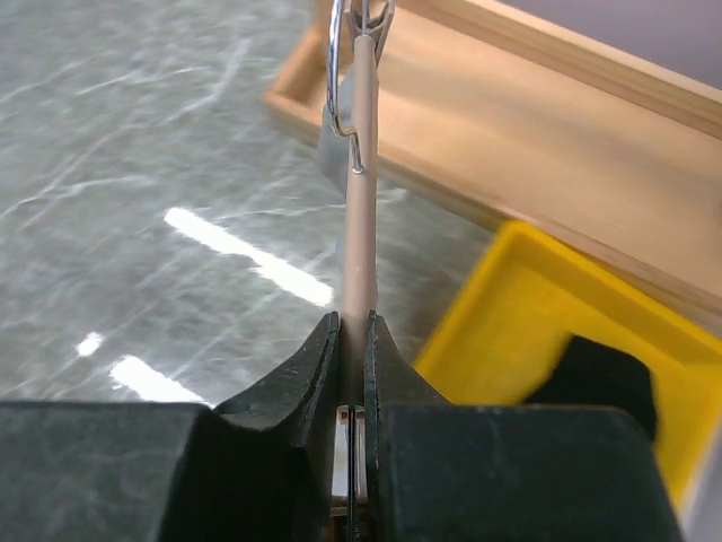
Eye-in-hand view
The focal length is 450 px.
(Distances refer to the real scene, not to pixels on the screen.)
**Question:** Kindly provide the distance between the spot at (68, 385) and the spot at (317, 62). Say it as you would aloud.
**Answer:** four hundred fifty-five millimetres

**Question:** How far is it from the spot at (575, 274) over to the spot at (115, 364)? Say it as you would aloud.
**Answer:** four hundred eighty-six millimetres

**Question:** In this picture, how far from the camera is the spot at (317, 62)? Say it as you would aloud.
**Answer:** five hundred twenty-six millimetres

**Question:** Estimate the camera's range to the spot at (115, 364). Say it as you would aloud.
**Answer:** four hundred seventy-one millimetres

